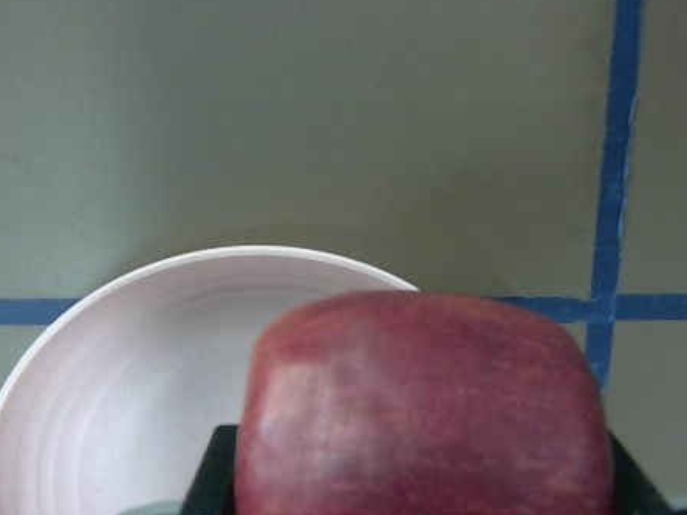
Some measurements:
Measured from the camera, the farther of pixel (x=291, y=5) and pixel (x=243, y=441) is pixel (x=291, y=5).
Pixel (x=356, y=447) is at a depth of 11.6 centimetres.
Between pixel (x=616, y=71) and pixel (x=551, y=358), the one lying at greater depth is pixel (x=616, y=71).
Pixel (x=396, y=424) lies at roughly 11.8 centimetres from the camera.
In camera coordinates, pixel (x=447, y=265) has a depth of 25.8 centimetres.
